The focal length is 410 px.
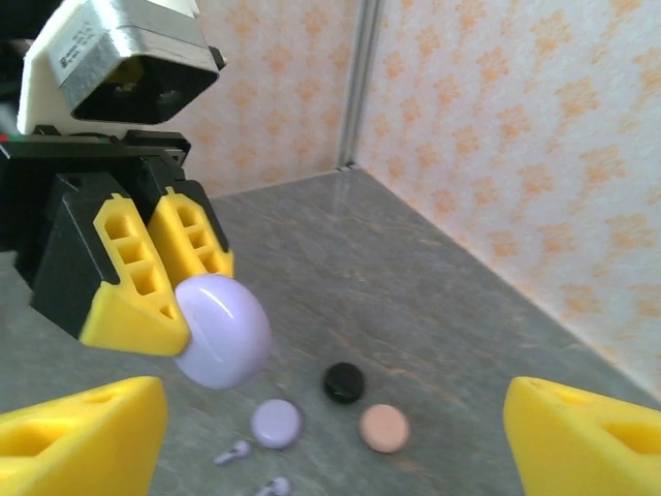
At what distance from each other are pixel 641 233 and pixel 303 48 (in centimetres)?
63.2

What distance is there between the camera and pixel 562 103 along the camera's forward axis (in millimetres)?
552

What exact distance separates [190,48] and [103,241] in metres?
0.077

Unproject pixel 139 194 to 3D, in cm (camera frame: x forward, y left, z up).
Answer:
(18.2, 8.8, 2.3)

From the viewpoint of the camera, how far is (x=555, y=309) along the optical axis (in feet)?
2.047

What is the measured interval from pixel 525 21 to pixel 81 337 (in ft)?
2.145

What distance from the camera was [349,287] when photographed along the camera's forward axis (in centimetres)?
60.6

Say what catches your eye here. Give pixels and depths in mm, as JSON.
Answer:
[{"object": "case", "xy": [221, 329], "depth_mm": 155}]

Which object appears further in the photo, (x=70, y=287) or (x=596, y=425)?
(x=70, y=287)

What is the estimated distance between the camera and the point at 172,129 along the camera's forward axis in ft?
2.353

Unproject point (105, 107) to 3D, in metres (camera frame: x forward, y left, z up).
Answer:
(0.141, 0.081, 0.048)

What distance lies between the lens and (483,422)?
45.9 centimetres

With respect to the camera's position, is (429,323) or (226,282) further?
(429,323)

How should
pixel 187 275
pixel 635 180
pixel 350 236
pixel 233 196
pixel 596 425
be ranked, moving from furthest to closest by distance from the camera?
pixel 233 196 → pixel 350 236 → pixel 635 180 → pixel 187 275 → pixel 596 425

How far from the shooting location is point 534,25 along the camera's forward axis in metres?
0.556

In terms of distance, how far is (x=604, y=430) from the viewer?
2.66 inches

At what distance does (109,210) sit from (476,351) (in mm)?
500

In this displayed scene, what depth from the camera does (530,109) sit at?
1.935 ft
